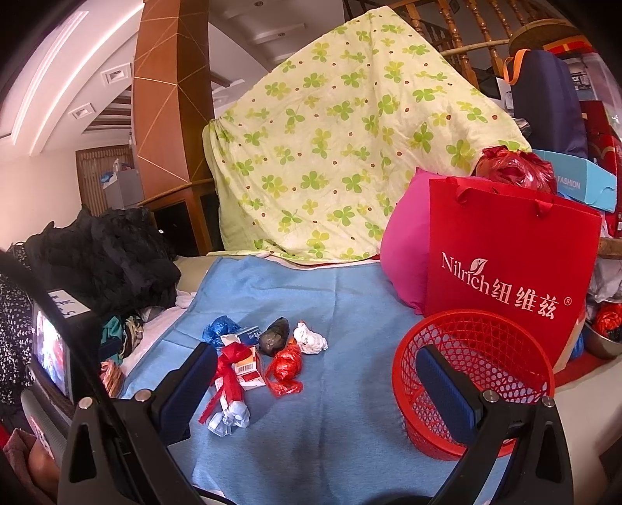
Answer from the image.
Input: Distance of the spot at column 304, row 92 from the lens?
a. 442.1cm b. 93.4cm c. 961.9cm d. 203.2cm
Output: b
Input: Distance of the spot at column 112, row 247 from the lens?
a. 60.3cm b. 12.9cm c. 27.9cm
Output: a
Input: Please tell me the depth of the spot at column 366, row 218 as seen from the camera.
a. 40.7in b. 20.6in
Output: a
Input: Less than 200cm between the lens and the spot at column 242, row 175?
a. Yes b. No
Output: a
